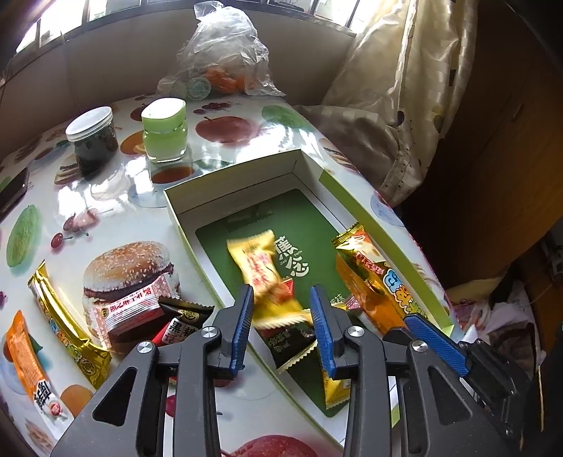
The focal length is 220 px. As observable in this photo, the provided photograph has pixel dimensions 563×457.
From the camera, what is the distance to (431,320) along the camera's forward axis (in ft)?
0.53

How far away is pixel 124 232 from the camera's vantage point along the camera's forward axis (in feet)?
0.53

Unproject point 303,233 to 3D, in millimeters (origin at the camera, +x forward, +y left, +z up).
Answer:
(201, -22, 2)

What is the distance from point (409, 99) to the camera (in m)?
0.39

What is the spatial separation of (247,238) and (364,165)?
462mm

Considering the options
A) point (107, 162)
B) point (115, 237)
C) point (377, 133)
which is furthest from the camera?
point (377, 133)

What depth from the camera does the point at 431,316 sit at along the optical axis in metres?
0.16

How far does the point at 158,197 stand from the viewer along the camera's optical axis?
19.0 centimetres

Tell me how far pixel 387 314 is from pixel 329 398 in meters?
0.08

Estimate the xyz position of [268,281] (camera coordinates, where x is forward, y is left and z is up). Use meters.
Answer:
(0.144, 0.008, -0.030)

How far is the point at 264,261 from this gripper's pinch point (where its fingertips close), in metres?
0.03

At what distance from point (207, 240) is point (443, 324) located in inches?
9.18

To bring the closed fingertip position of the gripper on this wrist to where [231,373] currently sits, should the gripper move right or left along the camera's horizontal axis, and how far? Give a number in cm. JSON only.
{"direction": "left", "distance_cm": 1.7}

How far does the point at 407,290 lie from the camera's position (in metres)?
0.16

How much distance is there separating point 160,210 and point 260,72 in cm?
29.5

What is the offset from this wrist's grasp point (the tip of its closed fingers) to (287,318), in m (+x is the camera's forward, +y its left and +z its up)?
(0.000, -0.005, -0.017)

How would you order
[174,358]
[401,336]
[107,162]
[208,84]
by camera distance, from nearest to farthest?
[174,358]
[401,336]
[107,162]
[208,84]

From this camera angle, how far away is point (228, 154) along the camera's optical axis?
0.807 ft

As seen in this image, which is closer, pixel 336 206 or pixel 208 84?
pixel 336 206

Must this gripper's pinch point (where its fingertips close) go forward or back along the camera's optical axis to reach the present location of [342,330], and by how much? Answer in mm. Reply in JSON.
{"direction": "back", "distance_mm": 51}

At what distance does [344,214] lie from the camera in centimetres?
21.1

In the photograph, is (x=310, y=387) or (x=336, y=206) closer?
(x=310, y=387)

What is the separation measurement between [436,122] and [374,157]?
216 millimetres

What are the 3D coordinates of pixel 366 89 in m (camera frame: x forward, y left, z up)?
(0.499, -0.256, 0.439)

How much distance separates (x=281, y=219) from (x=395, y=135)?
486 millimetres

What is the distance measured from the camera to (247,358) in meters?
0.13

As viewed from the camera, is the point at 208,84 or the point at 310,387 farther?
the point at 208,84
